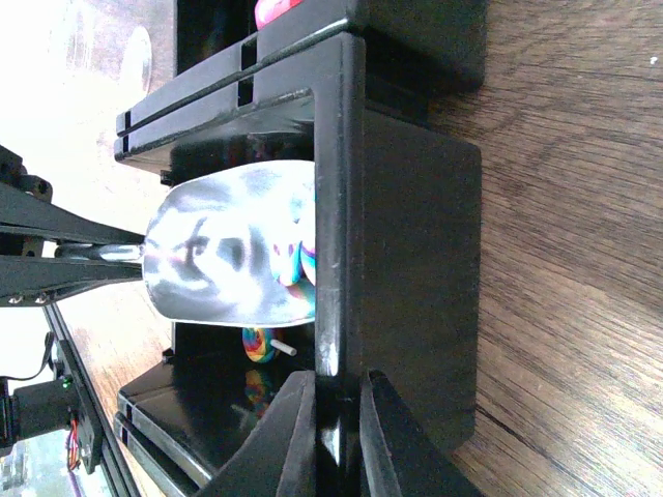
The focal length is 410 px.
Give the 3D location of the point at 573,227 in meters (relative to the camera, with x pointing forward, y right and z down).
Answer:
(0.120, 0.073, -0.006)

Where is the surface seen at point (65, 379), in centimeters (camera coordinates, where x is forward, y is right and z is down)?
(51.5, -34.0, 16.9)

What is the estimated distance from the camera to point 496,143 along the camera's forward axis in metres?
0.136

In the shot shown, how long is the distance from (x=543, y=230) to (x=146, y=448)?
0.161 metres

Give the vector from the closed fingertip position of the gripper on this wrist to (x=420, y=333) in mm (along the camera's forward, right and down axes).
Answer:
(19, 24, -10)

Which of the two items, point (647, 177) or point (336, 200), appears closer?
point (336, 200)

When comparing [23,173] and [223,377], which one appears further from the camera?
[23,173]

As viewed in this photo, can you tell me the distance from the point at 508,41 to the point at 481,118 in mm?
25

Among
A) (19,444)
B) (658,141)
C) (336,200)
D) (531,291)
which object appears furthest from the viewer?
(19,444)

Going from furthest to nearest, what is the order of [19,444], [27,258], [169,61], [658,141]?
[19,444], [169,61], [27,258], [658,141]

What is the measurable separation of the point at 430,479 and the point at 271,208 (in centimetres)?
11.1

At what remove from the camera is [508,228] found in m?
0.134

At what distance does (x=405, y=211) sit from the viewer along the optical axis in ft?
0.353

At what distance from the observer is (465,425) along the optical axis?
0.136 meters

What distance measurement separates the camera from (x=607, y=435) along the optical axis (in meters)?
0.115

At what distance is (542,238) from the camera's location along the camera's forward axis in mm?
126

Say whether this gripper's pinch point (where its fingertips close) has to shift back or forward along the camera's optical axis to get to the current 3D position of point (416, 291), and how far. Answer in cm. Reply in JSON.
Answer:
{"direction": "forward", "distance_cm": 1.7}

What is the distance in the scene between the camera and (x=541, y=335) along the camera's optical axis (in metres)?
0.127

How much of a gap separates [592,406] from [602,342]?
0.020 m

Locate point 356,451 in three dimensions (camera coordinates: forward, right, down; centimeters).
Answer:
(8.4, 0.6, 4.3)

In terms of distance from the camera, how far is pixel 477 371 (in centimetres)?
14.2

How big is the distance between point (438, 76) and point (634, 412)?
11.0cm

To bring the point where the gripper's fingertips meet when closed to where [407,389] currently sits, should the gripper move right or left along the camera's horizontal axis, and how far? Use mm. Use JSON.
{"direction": "right", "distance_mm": 20}

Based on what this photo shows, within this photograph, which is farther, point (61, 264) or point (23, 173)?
point (23, 173)

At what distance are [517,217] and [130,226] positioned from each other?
361 millimetres

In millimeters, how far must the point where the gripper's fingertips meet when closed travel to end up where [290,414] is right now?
27

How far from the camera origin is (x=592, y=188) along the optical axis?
11.6 cm
